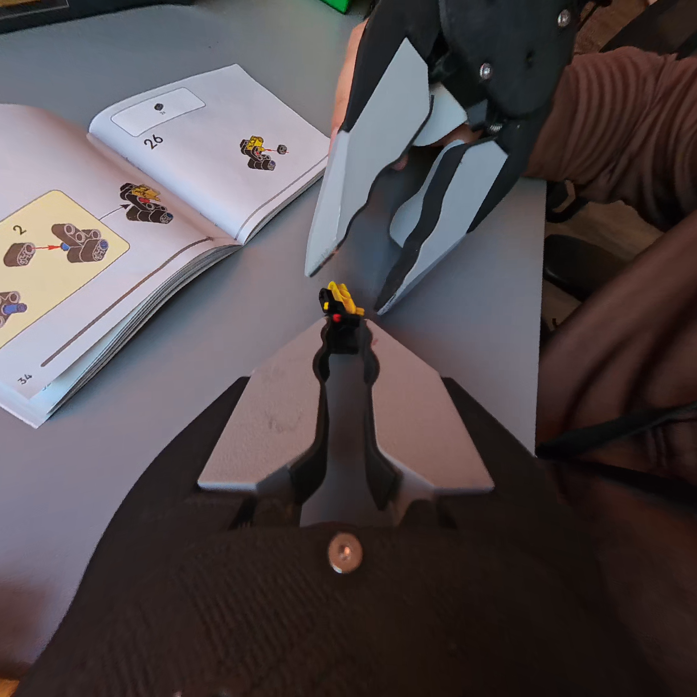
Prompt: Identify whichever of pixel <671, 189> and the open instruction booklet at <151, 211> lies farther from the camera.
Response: pixel <671, 189>

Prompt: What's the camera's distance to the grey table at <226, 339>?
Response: 148 millimetres

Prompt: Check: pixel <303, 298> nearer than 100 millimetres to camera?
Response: nope

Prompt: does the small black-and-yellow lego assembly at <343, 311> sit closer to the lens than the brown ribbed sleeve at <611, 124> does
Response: yep

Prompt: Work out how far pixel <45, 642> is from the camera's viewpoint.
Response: 96 millimetres

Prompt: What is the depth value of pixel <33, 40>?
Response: 167 millimetres

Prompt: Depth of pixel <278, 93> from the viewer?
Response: 218 millimetres

